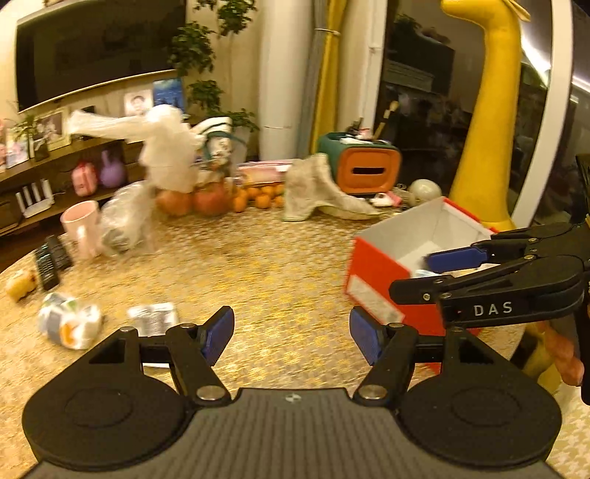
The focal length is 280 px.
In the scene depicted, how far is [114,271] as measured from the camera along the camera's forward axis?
0.422 metres

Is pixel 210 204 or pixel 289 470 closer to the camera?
pixel 289 470

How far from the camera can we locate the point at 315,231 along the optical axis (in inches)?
21.91

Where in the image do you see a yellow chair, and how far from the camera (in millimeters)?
[490, 122], 520 millimeters

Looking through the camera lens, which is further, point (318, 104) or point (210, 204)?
point (318, 104)

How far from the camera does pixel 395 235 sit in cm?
43.5

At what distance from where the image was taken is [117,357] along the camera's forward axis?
0.247ft

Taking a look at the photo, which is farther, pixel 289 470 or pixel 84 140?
pixel 84 140

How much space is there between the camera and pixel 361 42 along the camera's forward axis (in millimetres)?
1263

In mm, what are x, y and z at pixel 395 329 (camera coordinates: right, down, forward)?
(39, 32, 96)

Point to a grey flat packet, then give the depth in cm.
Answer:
(153, 319), 32.2 cm

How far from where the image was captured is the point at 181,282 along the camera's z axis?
1.373 ft

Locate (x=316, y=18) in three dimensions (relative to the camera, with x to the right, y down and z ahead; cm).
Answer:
(14.8, -135.0, 122.6)

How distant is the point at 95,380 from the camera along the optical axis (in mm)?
53

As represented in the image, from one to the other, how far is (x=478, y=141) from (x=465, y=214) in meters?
0.290

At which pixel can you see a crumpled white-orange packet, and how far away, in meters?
(68, 324), 0.272 meters

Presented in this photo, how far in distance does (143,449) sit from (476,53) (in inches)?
119.43

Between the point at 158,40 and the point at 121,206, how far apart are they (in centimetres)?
146.5

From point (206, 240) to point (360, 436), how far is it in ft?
1.645

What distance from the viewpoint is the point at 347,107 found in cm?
154.4
